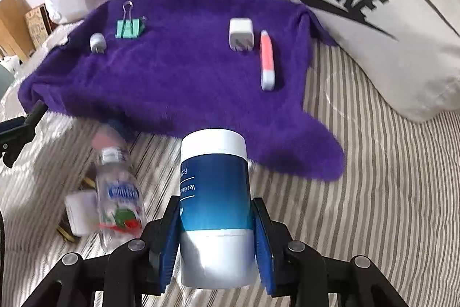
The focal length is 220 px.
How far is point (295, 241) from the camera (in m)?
0.077
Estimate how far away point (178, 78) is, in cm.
22.7
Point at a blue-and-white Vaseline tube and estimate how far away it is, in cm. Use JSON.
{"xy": [217, 237], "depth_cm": 8.7}
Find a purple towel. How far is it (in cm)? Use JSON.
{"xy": [176, 81], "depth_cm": 22.6}
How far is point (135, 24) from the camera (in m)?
0.266
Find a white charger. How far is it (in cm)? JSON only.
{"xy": [241, 37], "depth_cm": 22.4}
